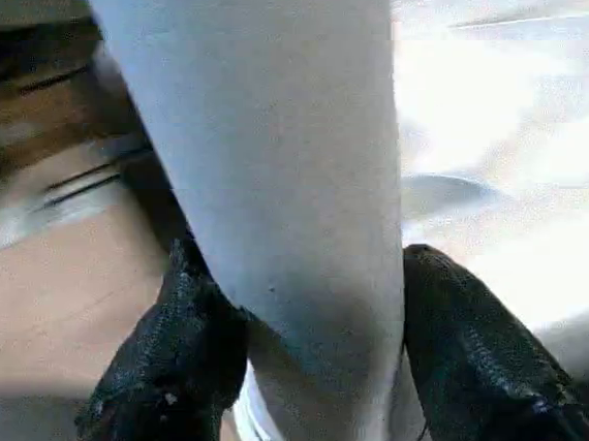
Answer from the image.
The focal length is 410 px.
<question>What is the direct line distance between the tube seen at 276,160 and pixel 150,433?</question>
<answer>4.6 cm</answer>
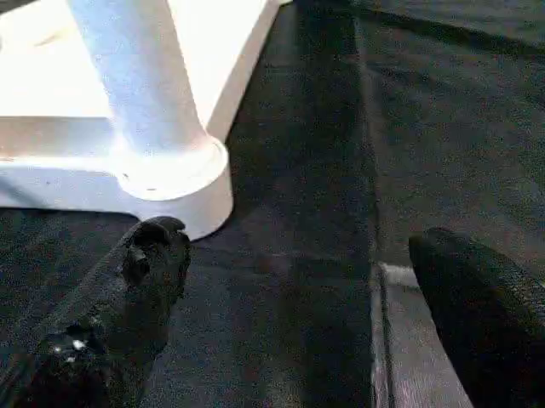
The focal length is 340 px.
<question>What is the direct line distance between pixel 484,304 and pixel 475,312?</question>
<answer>0.3 cm</answer>
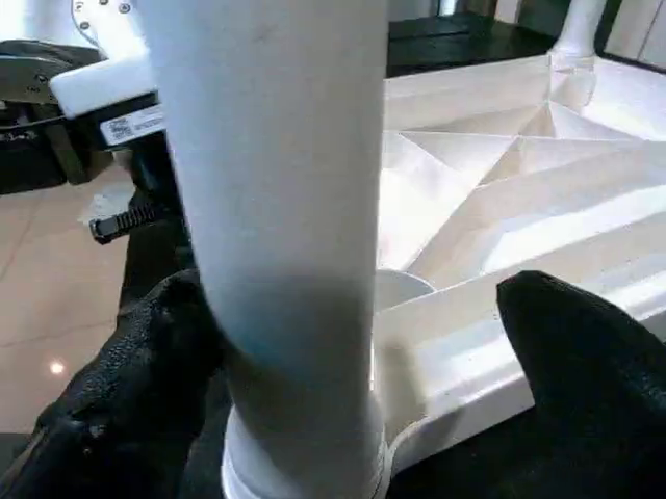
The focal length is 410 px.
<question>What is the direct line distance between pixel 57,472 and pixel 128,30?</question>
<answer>22.7 cm</answer>
